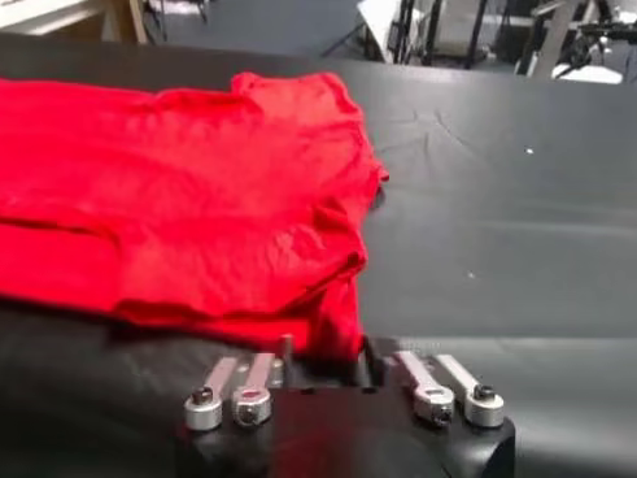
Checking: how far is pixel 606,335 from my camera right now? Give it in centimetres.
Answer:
Its depth is about 26.0 cm.
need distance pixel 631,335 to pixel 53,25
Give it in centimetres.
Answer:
It comes to 119.6 cm.
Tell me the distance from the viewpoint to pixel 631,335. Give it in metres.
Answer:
Pixel 631,335 sits about 0.261 m away.
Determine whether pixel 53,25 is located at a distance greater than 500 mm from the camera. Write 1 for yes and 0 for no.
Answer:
1
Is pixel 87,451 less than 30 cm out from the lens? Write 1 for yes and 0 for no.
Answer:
1
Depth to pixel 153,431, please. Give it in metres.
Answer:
0.204 m or so.
